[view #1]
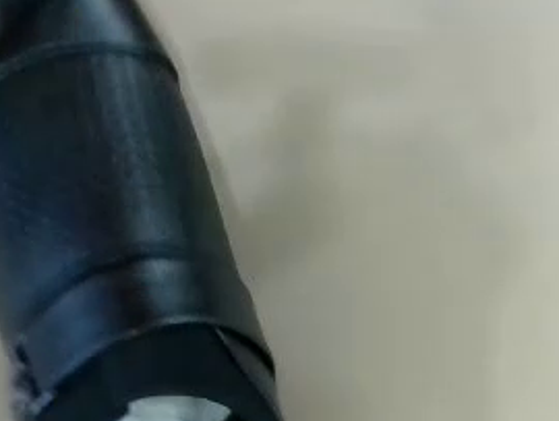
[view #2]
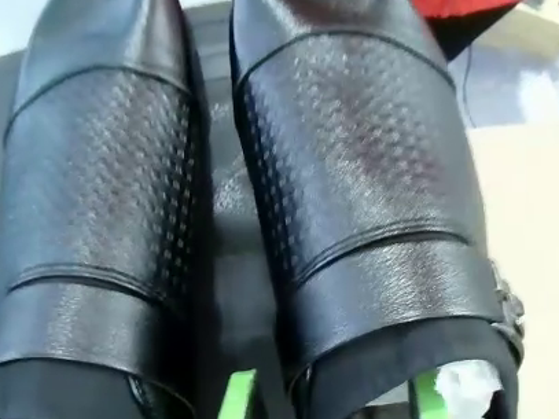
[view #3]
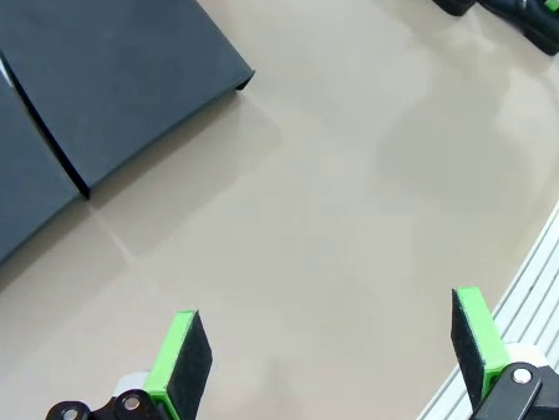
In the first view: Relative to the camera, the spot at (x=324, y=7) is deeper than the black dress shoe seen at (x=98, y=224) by seven centimetres.
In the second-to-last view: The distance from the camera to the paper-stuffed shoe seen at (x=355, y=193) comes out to fourteen centimetres.
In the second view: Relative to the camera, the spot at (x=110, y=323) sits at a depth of thirteen centimetres.
